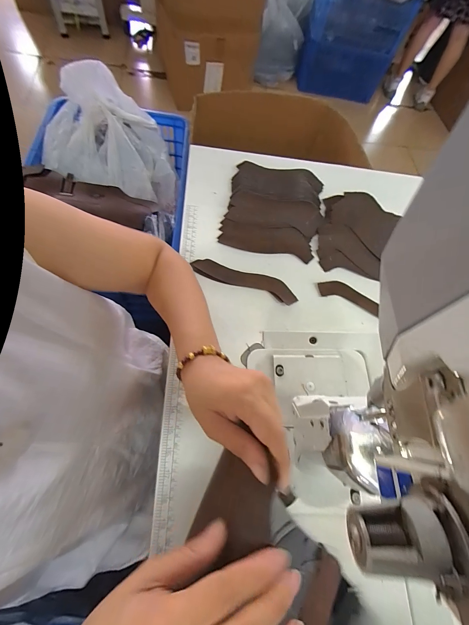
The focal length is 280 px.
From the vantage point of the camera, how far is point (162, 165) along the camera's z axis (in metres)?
0.82

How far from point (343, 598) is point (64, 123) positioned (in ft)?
3.69

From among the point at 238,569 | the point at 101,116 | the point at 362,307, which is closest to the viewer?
the point at 238,569

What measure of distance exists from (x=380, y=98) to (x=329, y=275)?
2432 mm

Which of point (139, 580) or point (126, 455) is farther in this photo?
point (126, 455)

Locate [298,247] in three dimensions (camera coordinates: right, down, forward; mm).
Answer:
(117, -120, 518)

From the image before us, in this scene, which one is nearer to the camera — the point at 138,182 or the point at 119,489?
the point at 119,489

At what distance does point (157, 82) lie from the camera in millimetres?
1858

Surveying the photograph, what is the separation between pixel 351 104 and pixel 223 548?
2730mm

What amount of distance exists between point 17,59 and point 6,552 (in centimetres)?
255.1

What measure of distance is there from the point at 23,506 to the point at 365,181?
78.3cm

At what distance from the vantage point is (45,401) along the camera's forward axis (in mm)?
255

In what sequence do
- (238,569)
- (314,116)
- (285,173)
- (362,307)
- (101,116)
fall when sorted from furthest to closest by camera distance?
1. (314,116)
2. (101,116)
3. (285,173)
4. (362,307)
5. (238,569)

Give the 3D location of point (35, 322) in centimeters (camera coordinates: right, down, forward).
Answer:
(-16.9, 0.8, 23.9)

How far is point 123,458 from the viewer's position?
400 mm

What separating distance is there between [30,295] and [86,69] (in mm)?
821

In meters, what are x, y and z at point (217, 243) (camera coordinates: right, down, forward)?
(-0.030, -0.122, 0.498)

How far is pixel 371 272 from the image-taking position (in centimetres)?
51.3

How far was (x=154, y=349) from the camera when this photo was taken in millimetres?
521

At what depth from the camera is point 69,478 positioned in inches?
11.30

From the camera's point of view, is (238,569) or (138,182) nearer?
(238,569)

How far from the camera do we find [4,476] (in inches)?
8.80

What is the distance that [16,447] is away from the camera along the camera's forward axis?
0.23 meters
